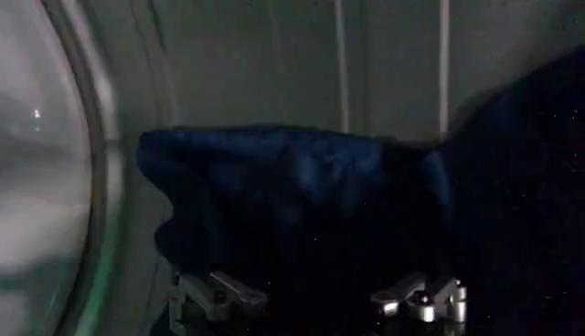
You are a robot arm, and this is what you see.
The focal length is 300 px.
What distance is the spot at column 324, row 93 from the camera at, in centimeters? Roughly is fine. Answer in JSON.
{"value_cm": 20}
